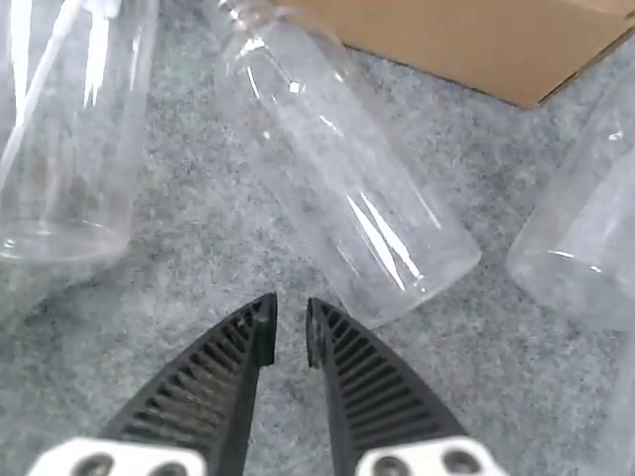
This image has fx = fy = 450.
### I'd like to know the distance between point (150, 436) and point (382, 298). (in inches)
approx 3 in

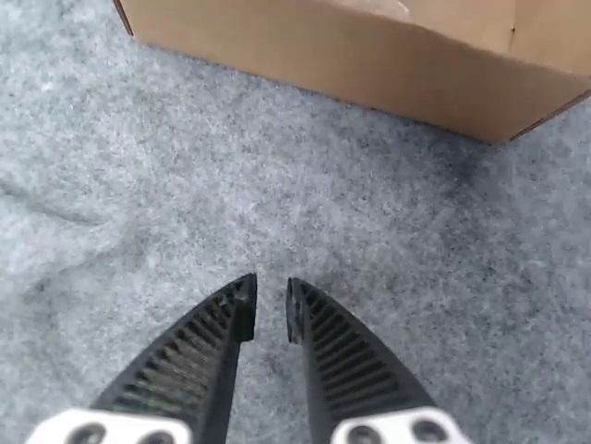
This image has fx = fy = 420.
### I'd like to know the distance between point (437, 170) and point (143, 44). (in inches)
approx 5 in

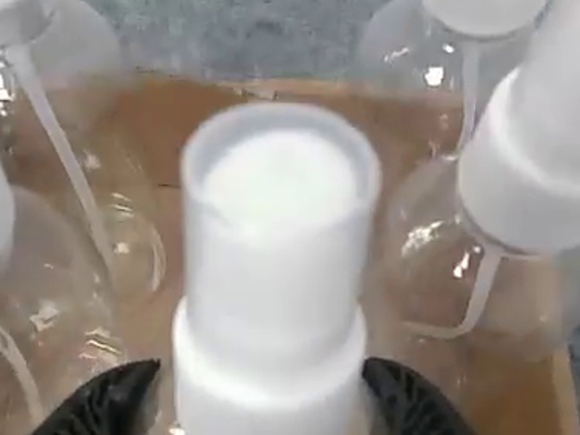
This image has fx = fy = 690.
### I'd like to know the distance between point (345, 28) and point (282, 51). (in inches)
approx 1 in

